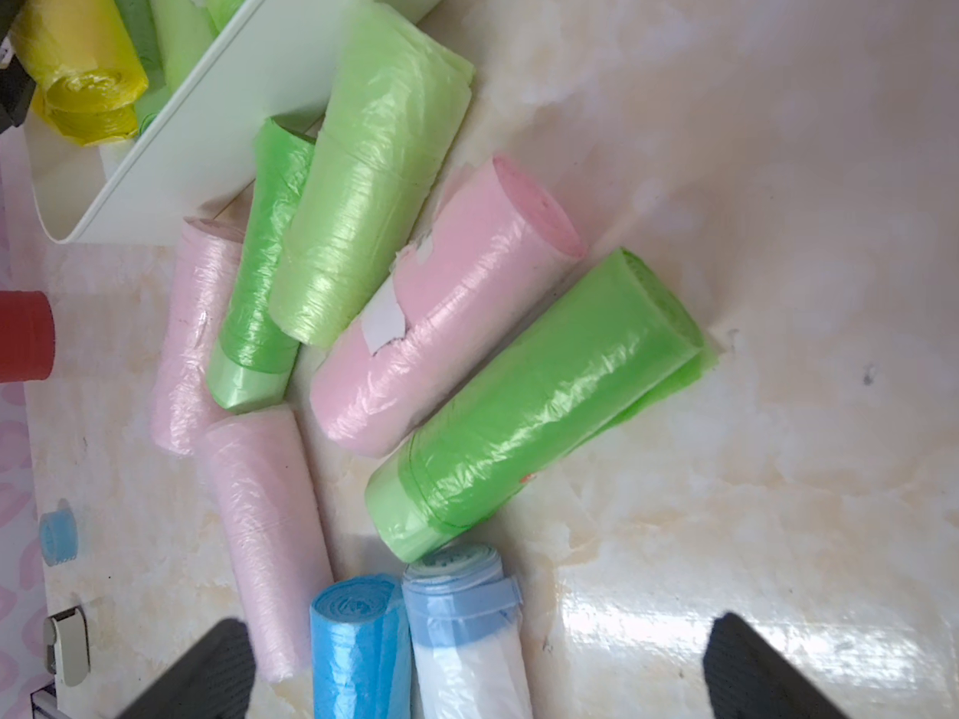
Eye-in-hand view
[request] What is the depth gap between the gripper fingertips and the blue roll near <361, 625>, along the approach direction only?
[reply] 10.3 centimetres
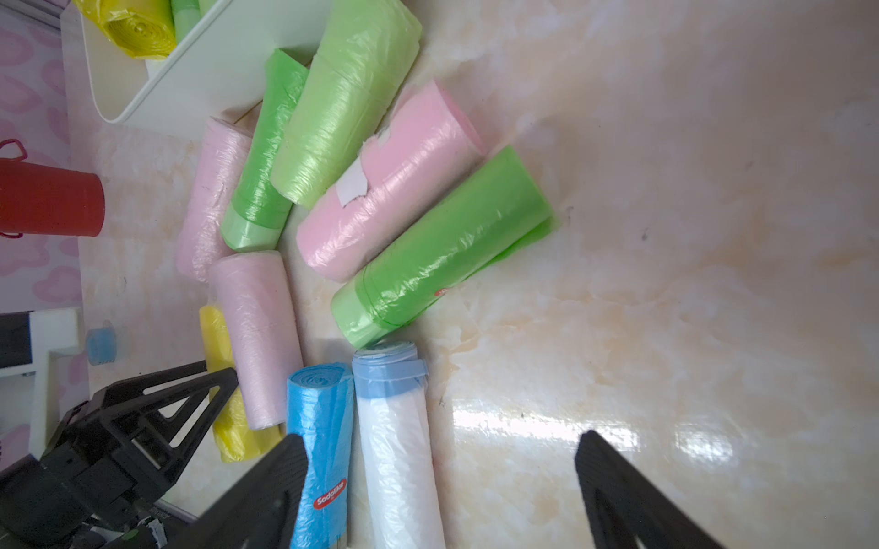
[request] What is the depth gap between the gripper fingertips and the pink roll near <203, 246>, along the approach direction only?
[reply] 18.9 centimetres
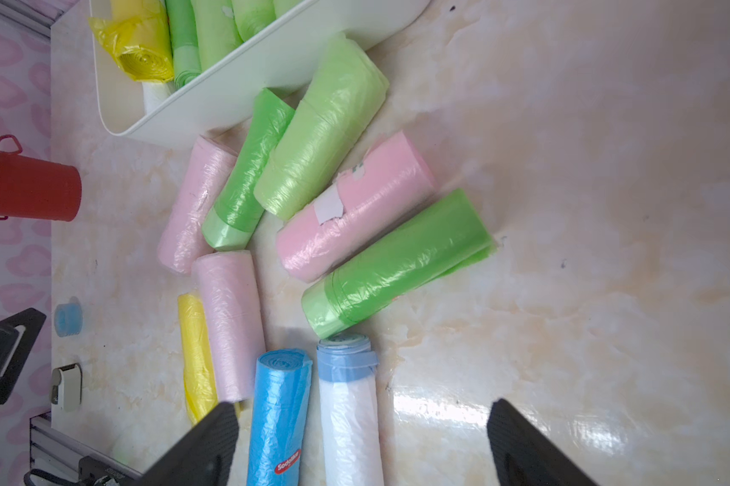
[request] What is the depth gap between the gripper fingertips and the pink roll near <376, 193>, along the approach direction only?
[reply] 13.4 centimetres
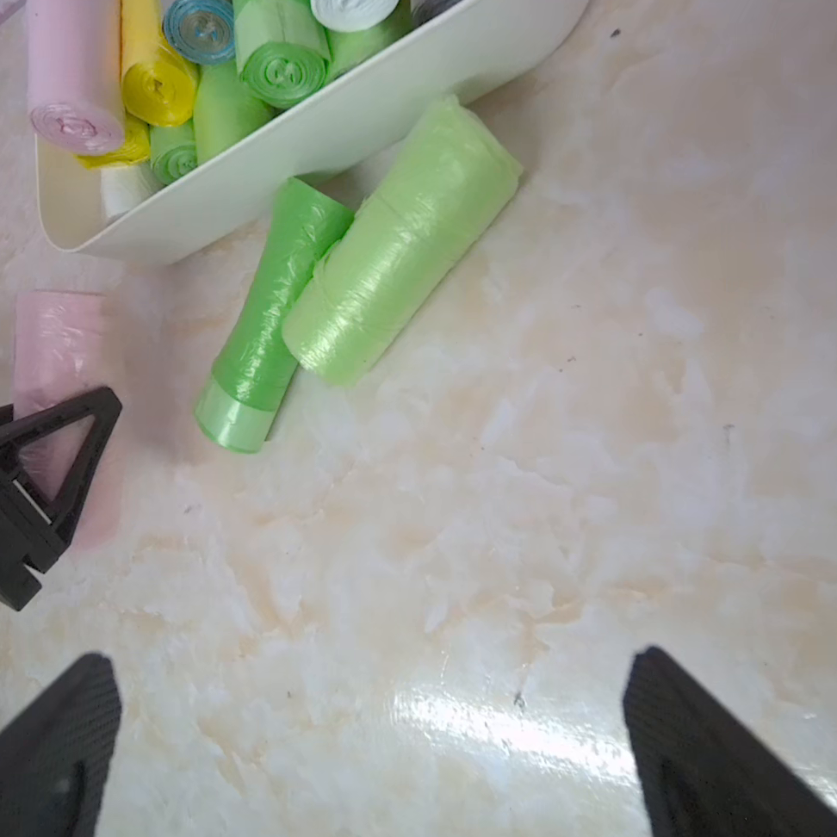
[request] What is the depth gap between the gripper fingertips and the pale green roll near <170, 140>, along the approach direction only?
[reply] 32.6 centimetres
